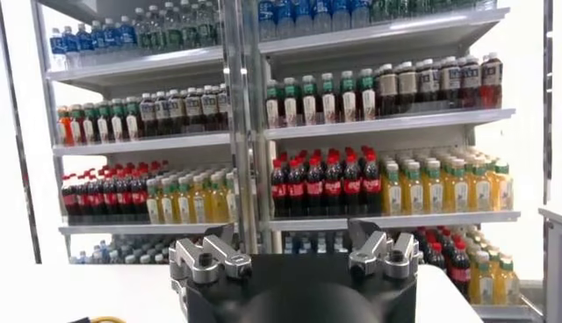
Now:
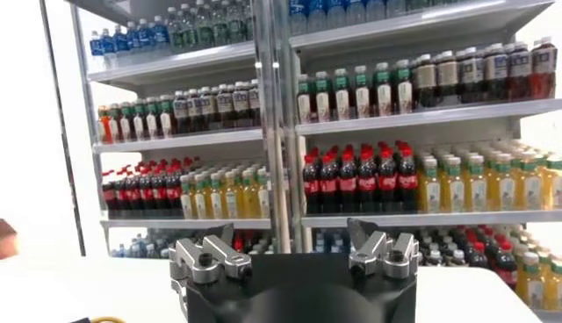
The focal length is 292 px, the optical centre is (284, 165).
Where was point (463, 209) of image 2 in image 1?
[422, 211]
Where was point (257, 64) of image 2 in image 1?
[225, 68]
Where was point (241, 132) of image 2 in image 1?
[210, 135]
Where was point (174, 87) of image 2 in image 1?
[141, 89]
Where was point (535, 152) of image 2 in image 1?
[485, 157]
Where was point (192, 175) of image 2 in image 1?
[159, 179]
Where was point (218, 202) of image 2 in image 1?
[185, 206]
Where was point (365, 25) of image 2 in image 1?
[331, 34]
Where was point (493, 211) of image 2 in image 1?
[449, 212]
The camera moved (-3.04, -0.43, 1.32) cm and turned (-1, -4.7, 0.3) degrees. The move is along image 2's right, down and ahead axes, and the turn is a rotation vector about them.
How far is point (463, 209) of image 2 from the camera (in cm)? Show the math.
In image 1: (422, 211)
Lens distortion: small
Corrected for the turn = (422, 211) rotated by (1, 4.7, -0.3) degrees = (452, 207)
Shift in x = 452 - 463 = -11 px
Pixels from centre = 452 - 284 = 168 px
Depth = (focal length * move right - pixels from centre * move ahead) / shift = (292 * (-3.04) - 168 * 1.32) / (-11) = (-887.68 - 221.76) / (-11) = -1109.44 / (-11) = 100.9 cm
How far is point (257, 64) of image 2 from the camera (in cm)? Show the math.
In image 1: (225, 68)
Lens distortion: small
Corrected for the turn = (225, 68) rotated by (1, 4.7, -0.3) degrees = (249, 64)
Shift in x = 249 - 257 = -8 px, too small to triangulate
Depth: about 99.9 cm
